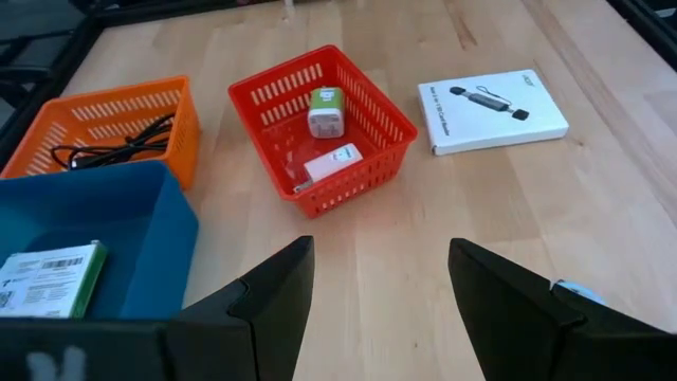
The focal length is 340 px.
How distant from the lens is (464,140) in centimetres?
30.4

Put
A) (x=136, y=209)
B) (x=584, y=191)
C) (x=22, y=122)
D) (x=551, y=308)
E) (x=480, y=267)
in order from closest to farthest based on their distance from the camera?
(x=551, y=308) < (x=480, y=267) < (x=584, y=191) < (x=136, y=209) < (x=22, y=122)

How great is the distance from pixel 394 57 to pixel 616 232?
0.286m

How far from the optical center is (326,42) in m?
0.446

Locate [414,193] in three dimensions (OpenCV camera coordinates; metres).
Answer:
(0.062, -0.001, 0.294)

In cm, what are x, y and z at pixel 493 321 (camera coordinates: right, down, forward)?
(3.5, 2.9, 7.8)

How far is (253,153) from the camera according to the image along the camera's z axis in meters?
0.347

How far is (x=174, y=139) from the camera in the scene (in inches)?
11.50

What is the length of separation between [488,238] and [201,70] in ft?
1.318

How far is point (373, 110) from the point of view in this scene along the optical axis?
0.996 ft

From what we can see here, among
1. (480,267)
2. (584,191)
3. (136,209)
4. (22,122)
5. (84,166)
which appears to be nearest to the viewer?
(480,267)

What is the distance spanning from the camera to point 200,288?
0.268 m

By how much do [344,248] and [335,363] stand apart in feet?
0.275

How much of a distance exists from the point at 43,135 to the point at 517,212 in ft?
1.444

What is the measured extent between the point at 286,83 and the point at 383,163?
142mm

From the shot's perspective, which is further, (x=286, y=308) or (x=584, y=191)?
(x=584, y=191)

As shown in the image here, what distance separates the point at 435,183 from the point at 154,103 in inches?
11.70

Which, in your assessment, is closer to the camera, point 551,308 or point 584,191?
point 551,308

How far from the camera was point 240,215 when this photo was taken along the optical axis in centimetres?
30.5

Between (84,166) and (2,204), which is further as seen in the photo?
(84,166)

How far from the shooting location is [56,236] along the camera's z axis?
31.3cm

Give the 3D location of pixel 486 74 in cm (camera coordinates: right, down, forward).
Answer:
(15.8, -13.0, 37.1)

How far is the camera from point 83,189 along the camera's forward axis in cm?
28.3
